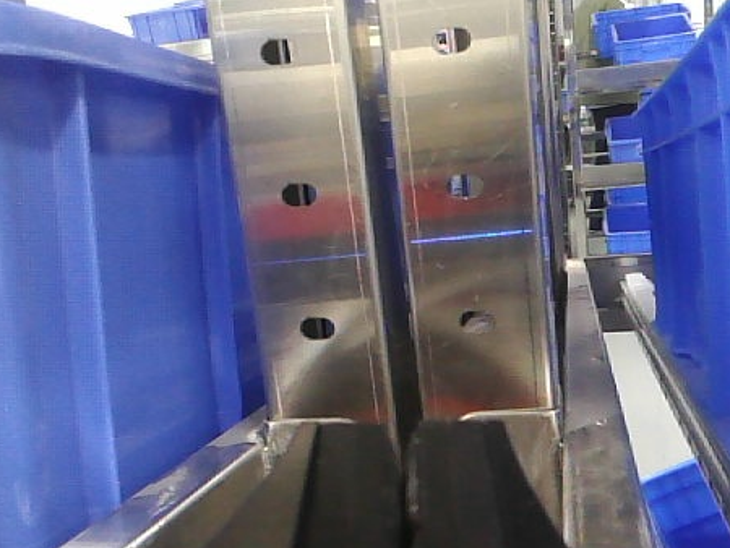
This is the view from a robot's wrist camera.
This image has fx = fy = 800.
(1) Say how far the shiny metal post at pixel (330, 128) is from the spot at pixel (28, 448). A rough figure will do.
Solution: 143 mm.
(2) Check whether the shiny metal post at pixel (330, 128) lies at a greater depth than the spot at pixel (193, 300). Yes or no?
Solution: No.
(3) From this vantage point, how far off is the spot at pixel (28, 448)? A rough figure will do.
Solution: 256 mm.
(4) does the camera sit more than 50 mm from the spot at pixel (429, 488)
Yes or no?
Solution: Yes.
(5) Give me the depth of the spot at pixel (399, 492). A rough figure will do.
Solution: 98 mm.
